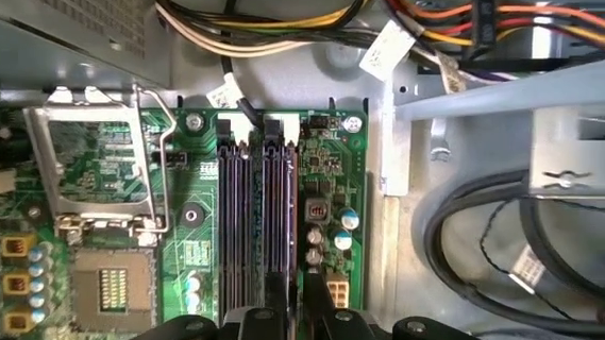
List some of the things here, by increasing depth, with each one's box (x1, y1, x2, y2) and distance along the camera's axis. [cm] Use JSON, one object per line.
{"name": "metal CPU socket bracket", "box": [23, 86, 177, 246], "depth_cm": 19.1}
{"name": "coiled black cable", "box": [423, 170, 605, 338], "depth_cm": 19.7}

